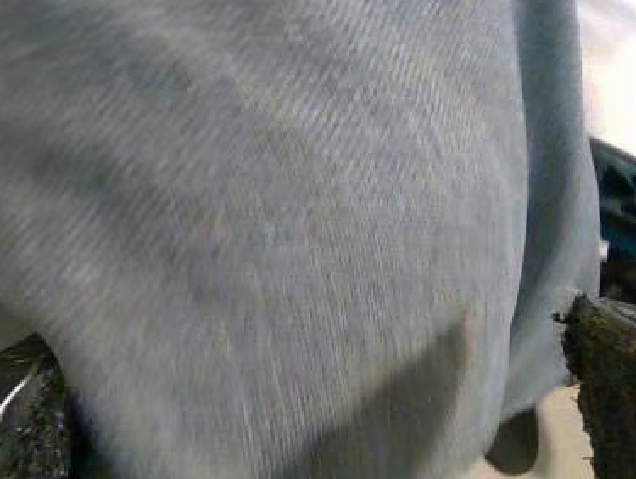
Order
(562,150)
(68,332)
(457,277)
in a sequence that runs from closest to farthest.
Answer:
(68,332)
(457,277)
(562,150)

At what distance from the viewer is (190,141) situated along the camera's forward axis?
0.079 m

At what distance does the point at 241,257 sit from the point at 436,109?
0.036m

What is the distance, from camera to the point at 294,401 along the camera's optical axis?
0.088m

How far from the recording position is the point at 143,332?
79mm

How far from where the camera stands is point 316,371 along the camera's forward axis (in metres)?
0.089

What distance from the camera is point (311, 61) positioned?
0.087 m

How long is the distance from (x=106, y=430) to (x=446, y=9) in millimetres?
74

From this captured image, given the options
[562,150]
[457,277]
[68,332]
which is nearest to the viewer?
[68,332]

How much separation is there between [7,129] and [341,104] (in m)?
0.040

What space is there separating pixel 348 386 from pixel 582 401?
0.041 meters

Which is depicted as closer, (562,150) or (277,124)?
(277,124)

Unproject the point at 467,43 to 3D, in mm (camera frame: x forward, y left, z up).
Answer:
(104, -22, 29)

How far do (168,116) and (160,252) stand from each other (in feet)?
0.051

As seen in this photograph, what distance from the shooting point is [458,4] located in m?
0.104

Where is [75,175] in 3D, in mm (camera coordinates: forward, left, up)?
(77, 27, 7)

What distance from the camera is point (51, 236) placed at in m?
0.077

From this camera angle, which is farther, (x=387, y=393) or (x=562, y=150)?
(x=562, y=150)

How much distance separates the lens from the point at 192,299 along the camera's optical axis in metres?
0.081

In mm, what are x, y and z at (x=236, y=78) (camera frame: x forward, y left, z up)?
(82, 10, 19)

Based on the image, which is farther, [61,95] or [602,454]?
[602,454]

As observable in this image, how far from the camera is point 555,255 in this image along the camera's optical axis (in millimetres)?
133
